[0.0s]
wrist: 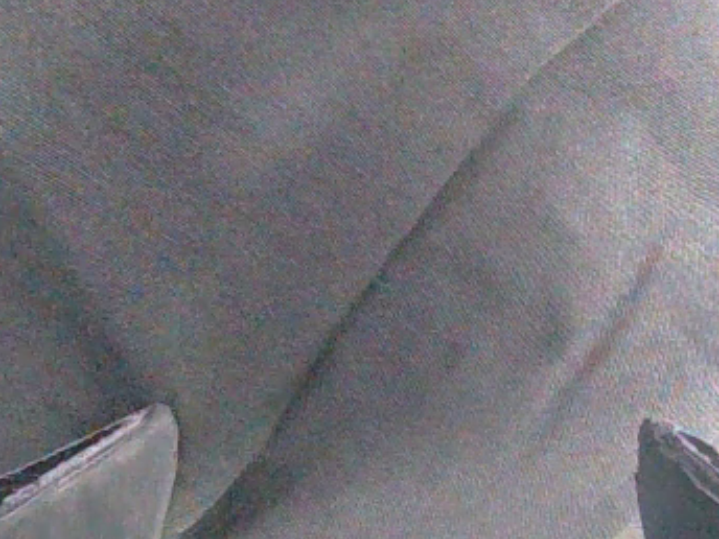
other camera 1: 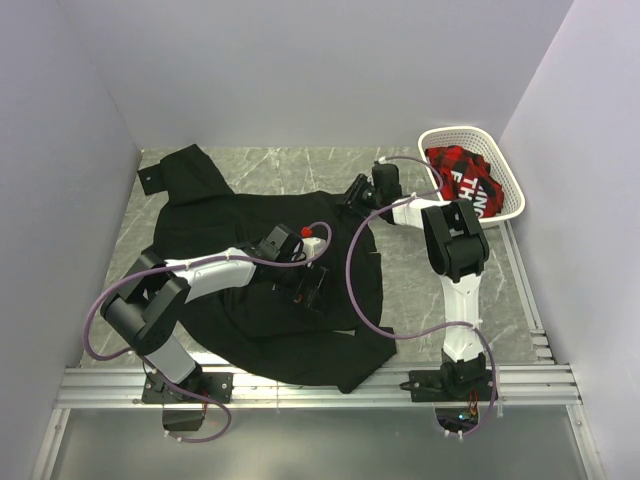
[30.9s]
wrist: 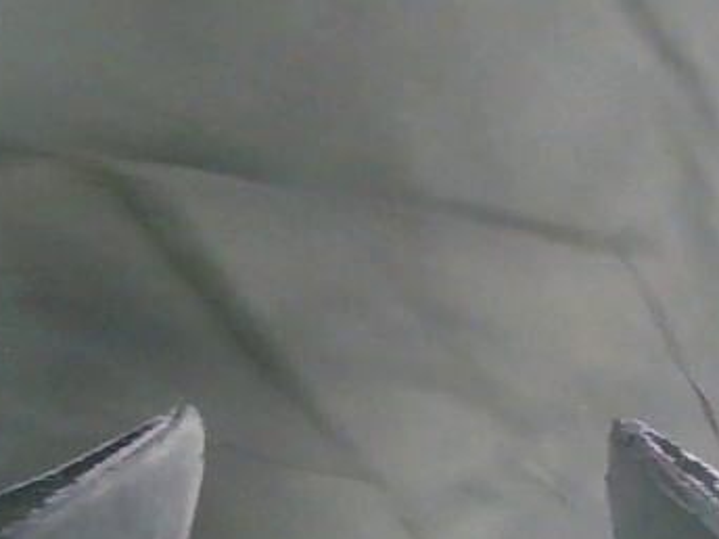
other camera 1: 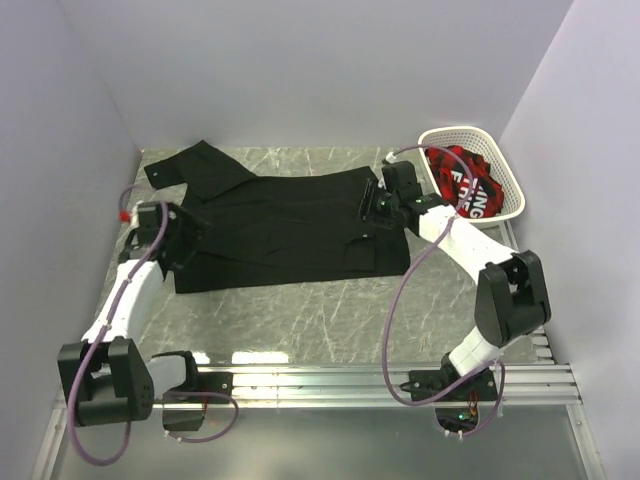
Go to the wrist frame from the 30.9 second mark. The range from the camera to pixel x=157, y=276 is 9.5 in.
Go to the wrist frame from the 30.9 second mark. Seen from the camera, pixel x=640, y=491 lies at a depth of 4.6 in.
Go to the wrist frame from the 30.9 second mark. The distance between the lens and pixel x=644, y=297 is 14.2 in.
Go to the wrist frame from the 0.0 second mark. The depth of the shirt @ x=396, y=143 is 5.9 in.
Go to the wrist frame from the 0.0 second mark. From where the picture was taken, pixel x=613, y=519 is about 7.6 in away.
